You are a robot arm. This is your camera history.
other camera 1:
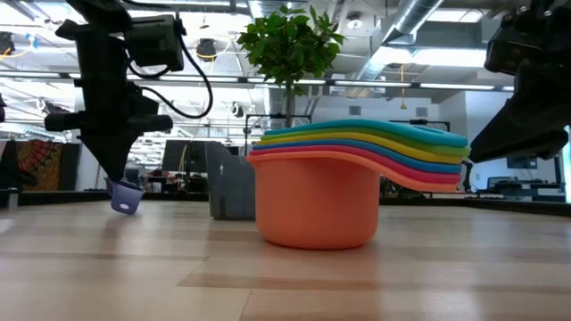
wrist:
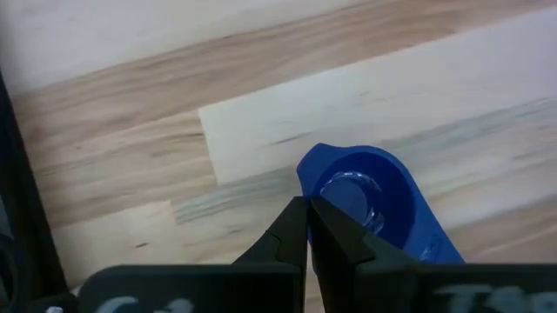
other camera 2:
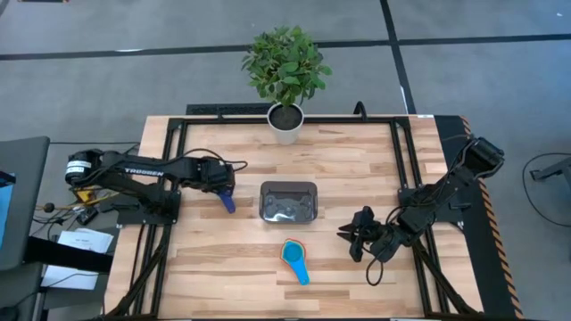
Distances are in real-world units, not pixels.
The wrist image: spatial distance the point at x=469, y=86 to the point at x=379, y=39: 5.0 centimeters
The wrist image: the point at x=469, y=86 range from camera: 13.7 centimeters
